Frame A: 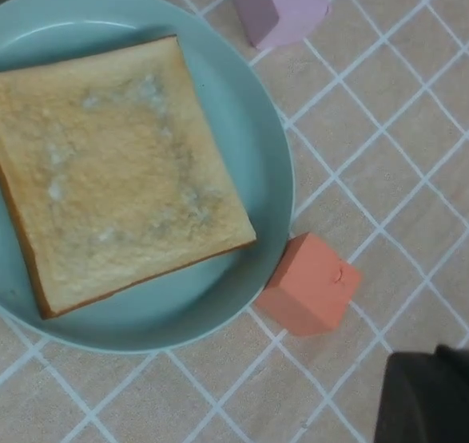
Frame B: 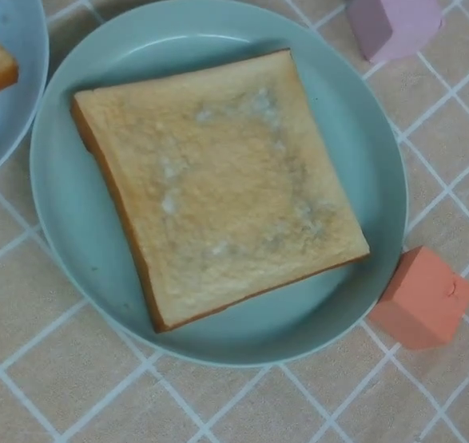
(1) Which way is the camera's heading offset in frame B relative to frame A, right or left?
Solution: left
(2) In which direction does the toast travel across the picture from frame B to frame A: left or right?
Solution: left
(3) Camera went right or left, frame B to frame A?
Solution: right
